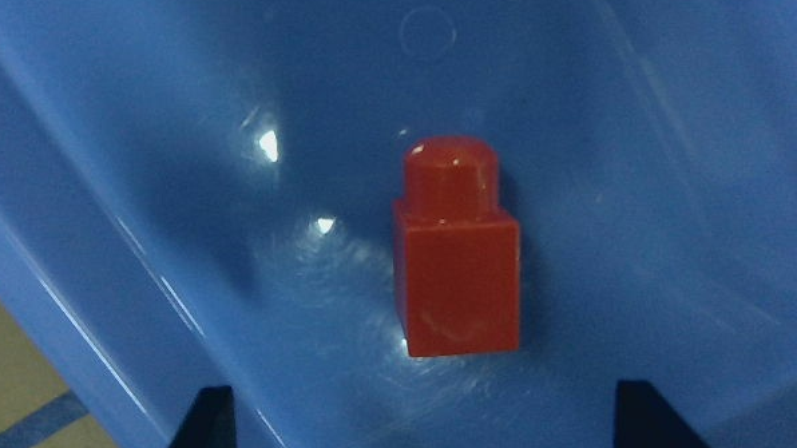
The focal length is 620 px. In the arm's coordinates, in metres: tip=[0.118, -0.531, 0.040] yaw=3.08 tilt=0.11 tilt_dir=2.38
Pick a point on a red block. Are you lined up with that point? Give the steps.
Red block: pixel (456, 238)
Where the gripper would land: (401, 331)
Error right in the picture ≈ 0.012 m
Error up in the picture ≈ 0.040 m
Picture right, in the arm's axes = (cos(yaw), sin(yaw)) = (cos(3.08), sin(3.08)) = (-0.998, 0.062)
Picture up, in the arm's axes = (-sin(yaw), cos(yaw)) = (-0.062, -0.998)
Move = error right × picture right + error up × picture up = 0.012 × (-0.998, 0.062) + 0.040 × (-0.062, -0.998) = (-0.014, -0.039) m
New position = tip + move = (0.118, -0.531) + (-0.014, -0.039) = (0.104, -0.570) m
Length of the move = √((-0.014)² + (-0.039)²) = 0.041 m
Lined up (within 0.02 m)? 0.041 ≥ 0.02, so no
